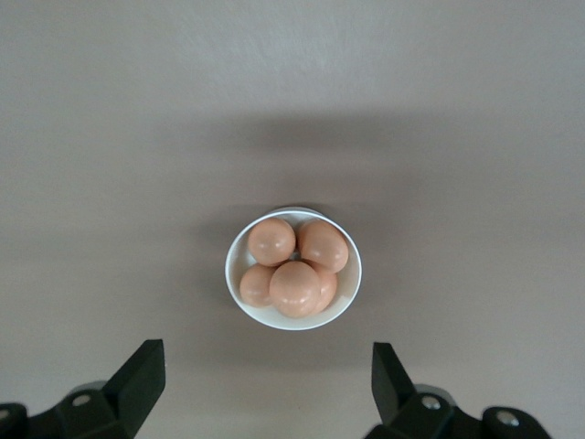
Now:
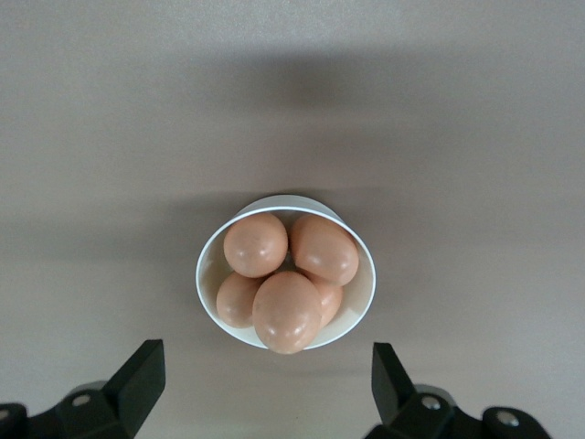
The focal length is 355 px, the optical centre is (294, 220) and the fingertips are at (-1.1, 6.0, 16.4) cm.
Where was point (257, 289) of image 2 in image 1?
[272, 274]
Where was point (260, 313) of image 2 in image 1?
[275, 288]
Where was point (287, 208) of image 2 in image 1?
[294, 214]
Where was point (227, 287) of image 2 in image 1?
[249, 275]
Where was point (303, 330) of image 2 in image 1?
[306, 301]
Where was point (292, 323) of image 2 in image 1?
[299, 295]
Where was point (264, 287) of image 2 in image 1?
[278, 271]
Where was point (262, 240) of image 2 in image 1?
[277, 235]
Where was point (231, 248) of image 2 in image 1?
[254, 241]
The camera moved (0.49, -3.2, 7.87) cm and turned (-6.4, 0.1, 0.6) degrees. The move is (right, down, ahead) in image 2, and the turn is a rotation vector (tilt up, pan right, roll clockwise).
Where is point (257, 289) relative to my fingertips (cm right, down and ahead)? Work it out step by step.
In image 1: (272, 274)
Lens distortion: small
With the camera's turn undone = (272, 274) rotated by (6.4, -0.1, -0.6) degrees = (272, 234)
Parallax in y = 234 − 289 = -55 px
Pixels from centre = 234 − 220 = 14 px
Depth = (focal length × move down − pixels from centre × move ahead) / parallax = (355 × (-3.2) − 14 × 7.87) / (-55) = (-1136 − 110.18) / (-55) = -1246.18 / (-55) = 22.7 cm
Right of the camera = (x − centre x) × depth / focal length = (257 − 294) × 22.7 / 355 = -2.4 cm
Down from the camera = (y − centre y) × depth / focal length = (289 − 220) × 22.7 / 355 = 4.4 cm
From the fingertips = (right, down, depth) − fingertips = (-2.4, 4.4, 22.7) − (-1.1, 6.0, 16.4) = (-1.3, -1.6, 6.3) cm
Between the fingers? no
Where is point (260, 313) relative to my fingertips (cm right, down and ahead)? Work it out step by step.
In image 1: (275, 288)
Lens distortion: small
With the camera's turn undone = (275, 288) rotated by (6.4, -0.1, -0.6) degrees = (275, 248)
Parallax in y = 248 − 313 = -65 px
Pixels from centre = 248 − 220 = 28 px
Depth = (focal length × move down − pixels from centre × move ahead) / parallax = (355 × (-3.2) − 28 × 7.87) / (-65) = (-1136 − 220.36) / (-65) = -1356.36 / (-65) = 20.9 cm
Right of the camera = (x − centre x) × depth / focal length = (260 − 294) × 20.9 / 355 = -2.0 cm
Down from the camera = (y − centre y) × depth / focal length = (313 − 220) × 20.9 / 355 = 5.5 cm
From the fingertips = (right, down, depth) − fingertips = (-2.0, 5.5, 20.9) − (-1.1, 6.0, 16.4) = (-0.9, -0.5, 4.5) cm
Between the fingers? no
